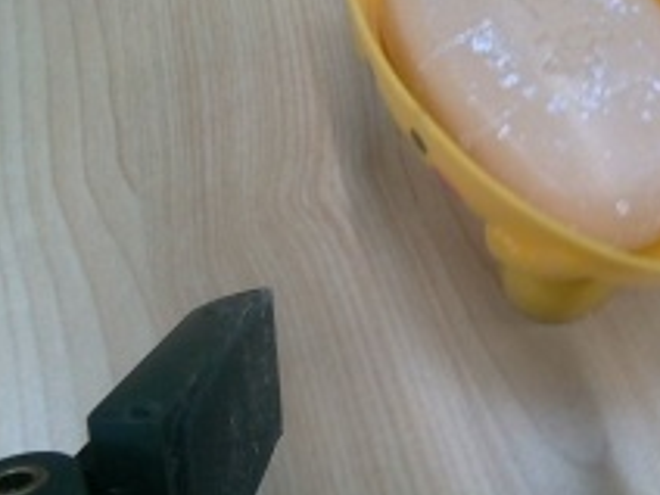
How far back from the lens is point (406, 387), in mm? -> 158mm
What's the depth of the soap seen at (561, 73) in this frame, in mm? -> 131mm
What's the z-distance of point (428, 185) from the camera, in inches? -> 7.2in
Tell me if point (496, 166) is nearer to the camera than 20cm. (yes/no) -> yes
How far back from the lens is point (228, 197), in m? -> 0.192m
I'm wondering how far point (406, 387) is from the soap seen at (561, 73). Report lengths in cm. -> 7.8cm
